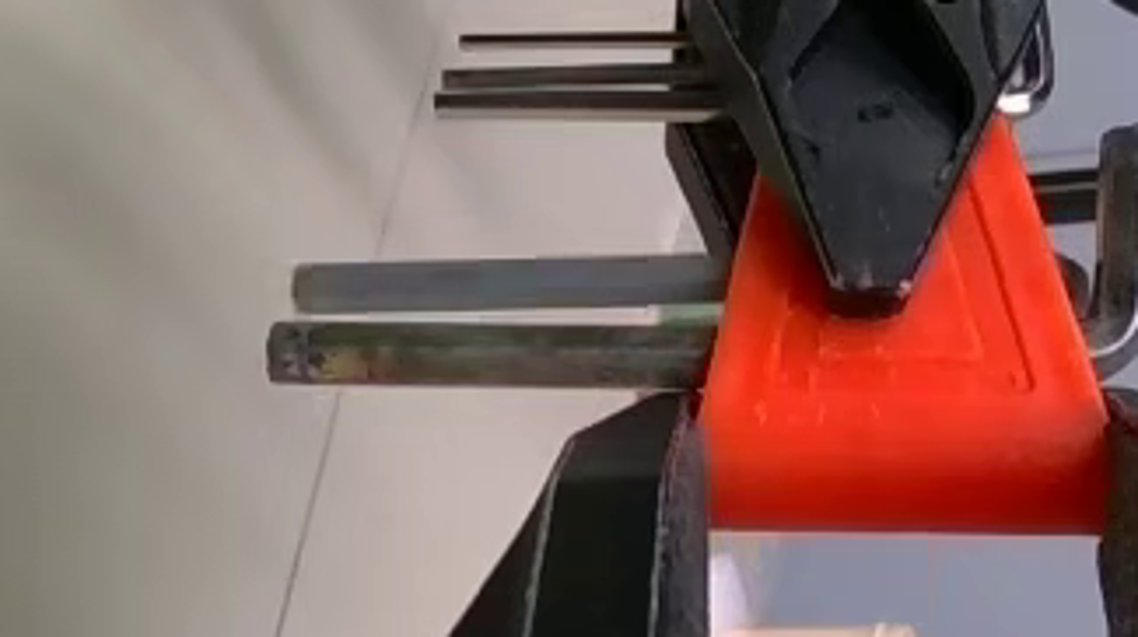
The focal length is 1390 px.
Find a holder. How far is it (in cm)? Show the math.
Location: (898, 390)
Endpoints: (723, 325), (1080, 325)
Apparent size = 1080 - 723 = 357 px
Real size ≈ 2.5 cm
Depth = focal length · real size / apparent size = 1390 · 2.5 / 357 = 9.7 cm
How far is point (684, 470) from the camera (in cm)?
8.5
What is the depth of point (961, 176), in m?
0.101
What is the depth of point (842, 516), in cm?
9.3
